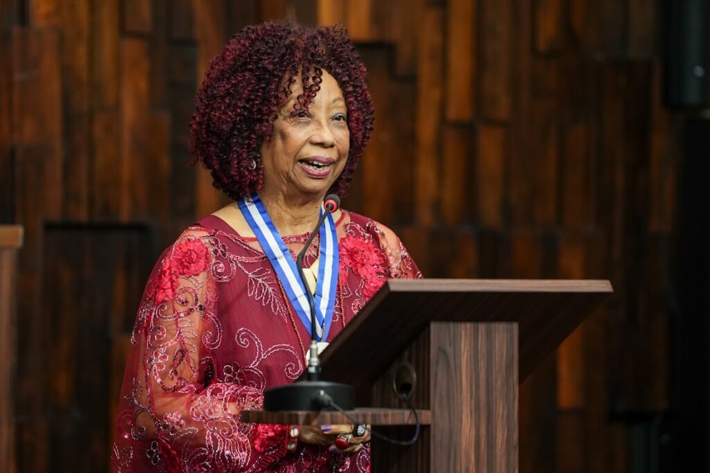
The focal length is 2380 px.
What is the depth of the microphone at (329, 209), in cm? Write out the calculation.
Edge pixels: (331, 193), (308, 379)
Real span across the line of sight ~ 32.1 cm
Apparent span = sqrt((331 - 308)**2 + (379 - 193)**2) = 187 px
Depth = focal length * real span / apparent span = 2380 * 32.1 / 187 = 408.5 cm
